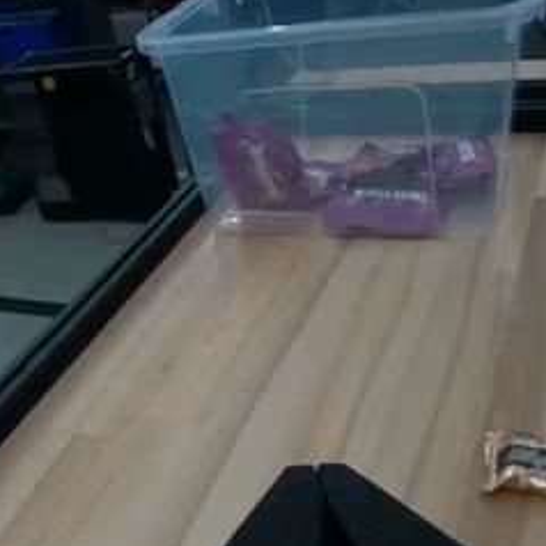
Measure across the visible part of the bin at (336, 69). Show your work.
Actual span ≈ 21.7 cm
Opposite edges: (173, 94), (510, 94)
Span in pixels = 510 − 173 = 337 px
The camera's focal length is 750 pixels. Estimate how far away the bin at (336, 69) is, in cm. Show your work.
Distance from the camera = focal length × actual span ÷ span in pixels = 750 × 21.7 ÷ 337 = 48.3 cm
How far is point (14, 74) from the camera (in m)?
2.498
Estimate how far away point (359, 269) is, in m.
0.496
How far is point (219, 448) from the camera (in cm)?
38.4
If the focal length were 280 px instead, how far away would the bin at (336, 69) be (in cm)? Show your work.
Distance from the camera = focal length × actual span ÷ span in pixels = 280 × 21.7 ÷ 337 = 18.0 cm
